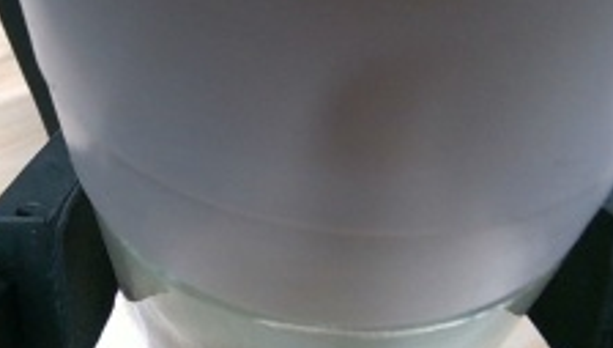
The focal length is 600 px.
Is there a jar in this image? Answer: Yes.
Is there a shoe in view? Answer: No.
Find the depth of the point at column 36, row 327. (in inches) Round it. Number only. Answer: 3
